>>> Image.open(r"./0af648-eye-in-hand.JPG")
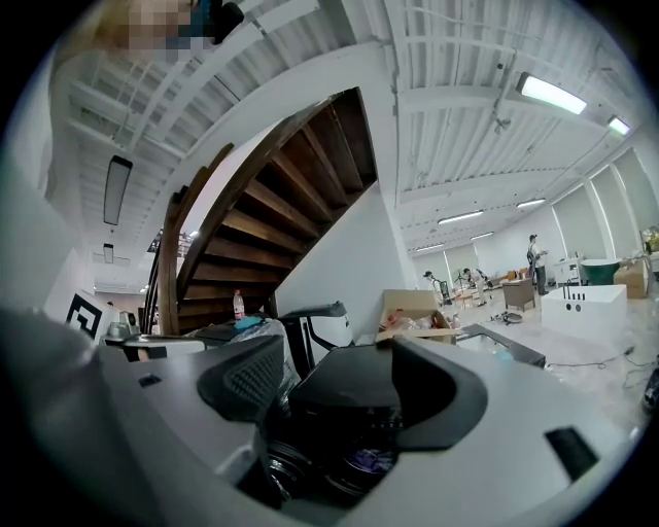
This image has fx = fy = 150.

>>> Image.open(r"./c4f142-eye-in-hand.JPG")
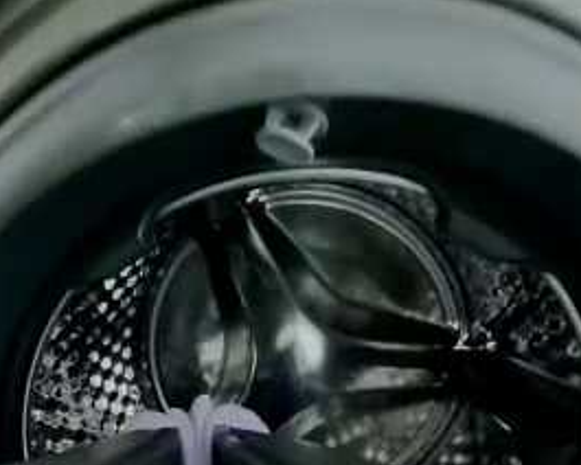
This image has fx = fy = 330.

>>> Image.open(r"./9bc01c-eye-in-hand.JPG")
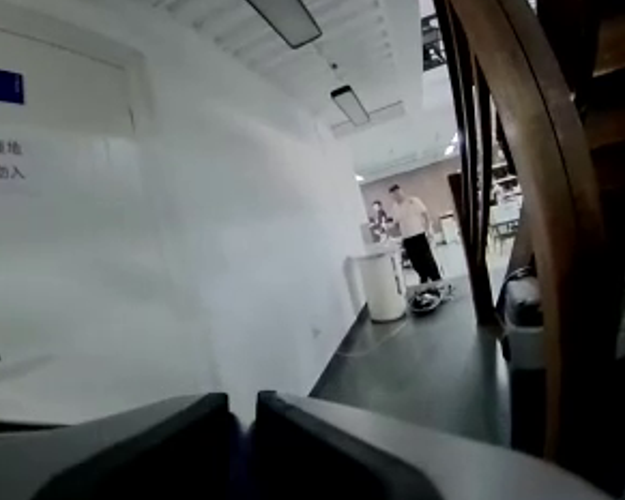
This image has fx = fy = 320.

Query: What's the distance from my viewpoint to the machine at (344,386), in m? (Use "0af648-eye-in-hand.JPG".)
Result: Approximately 0.48 meters.
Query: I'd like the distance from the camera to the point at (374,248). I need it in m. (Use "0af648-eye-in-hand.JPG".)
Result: Approximately 1.80 meters.
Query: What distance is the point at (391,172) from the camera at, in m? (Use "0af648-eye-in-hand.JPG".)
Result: Approximately 1.51 meters.
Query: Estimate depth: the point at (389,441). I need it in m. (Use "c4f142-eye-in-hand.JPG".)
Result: Approximately 0.47 meters.
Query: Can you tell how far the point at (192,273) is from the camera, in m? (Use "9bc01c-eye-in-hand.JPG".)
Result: Approximately 1.26 meters.
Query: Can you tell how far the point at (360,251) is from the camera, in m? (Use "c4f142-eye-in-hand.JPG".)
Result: Approximately 0.51 meters.
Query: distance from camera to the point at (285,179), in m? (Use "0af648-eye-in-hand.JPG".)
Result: Approximately 1.05 meters.
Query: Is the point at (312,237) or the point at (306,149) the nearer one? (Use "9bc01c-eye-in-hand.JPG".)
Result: The point at (312,237).
